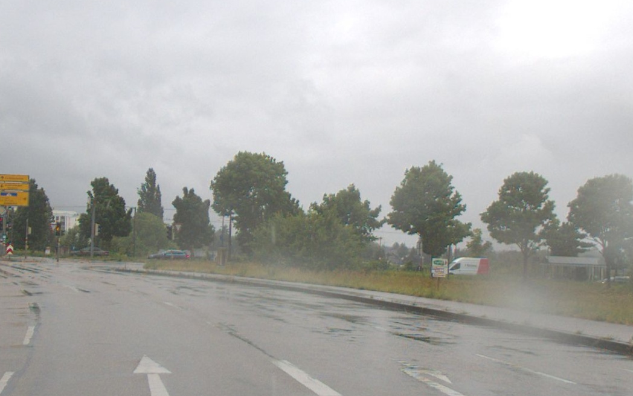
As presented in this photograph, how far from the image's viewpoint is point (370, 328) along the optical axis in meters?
20.6

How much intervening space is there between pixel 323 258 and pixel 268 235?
4473 millimetres

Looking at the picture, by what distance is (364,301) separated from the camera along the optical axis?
29.7 metres

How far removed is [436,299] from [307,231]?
42.4 meters

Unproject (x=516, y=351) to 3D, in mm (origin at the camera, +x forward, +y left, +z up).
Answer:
(16726, -3347, -2466)

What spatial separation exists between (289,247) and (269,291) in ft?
111

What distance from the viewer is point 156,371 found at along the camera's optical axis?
1212 centimetres

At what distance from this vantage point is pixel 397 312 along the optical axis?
27430 millimetres

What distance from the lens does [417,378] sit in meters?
12.3

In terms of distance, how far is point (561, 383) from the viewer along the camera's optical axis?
41.4ft

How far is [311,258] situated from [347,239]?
4.26 metres

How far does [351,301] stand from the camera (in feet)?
101

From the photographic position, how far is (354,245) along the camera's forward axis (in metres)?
74.7

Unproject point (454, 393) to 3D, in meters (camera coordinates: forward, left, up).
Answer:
(11.11, -1.54, -2.10)

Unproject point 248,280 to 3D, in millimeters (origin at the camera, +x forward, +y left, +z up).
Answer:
(47286, 3309, -3808)

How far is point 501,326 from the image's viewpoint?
21828mm

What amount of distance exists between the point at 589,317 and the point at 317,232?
168ft
